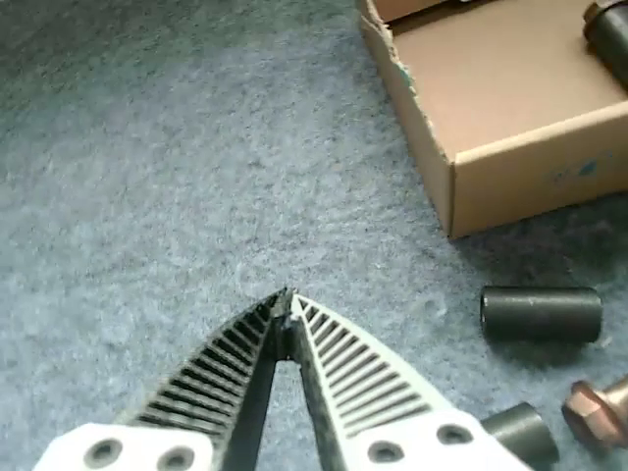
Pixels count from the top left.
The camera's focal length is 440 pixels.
For this image, determine the depth of pixel x=619, y=143. A rough figure will do.
14 cm.
Looking at this photo, what's the depth of pixel x=320, y=420? A rough figure will do.
9 cm.
Of pixel x=396, y=227 and pixel x=572, y=185, which has the smaller depth?
Pixel x=572, y=185.
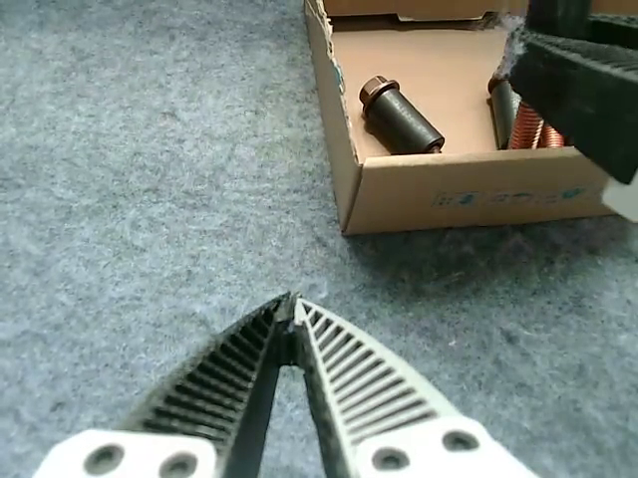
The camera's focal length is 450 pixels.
For this image, determine the depth of pixel x=442, y=430. A rough figure will do.
8 cm.
Looking at this photo, what's the depth of pixel x=141, y=204? A rough figure will do.
20 cm.
Of pixel x=187, y=56 and pixel x=282, y=216, which has the smaller depth?
Pixel x=282, y=216.
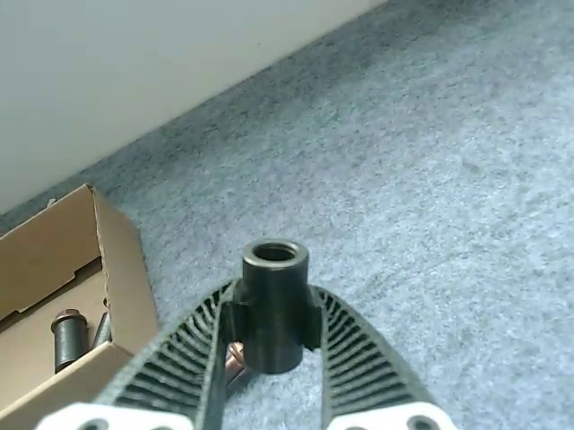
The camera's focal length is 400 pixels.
For this image, determine the depth of pixel x=389, y=268. A rough figure will do.
22 cm.
Looking at this photo, what's the depth of pixel x=91, y=244? A rough figure will do.
30 cm.
Of pixel x=554, y=171 and pixel x=401, y=23, which has the smaller depth?
Pixel x=554, y=171.
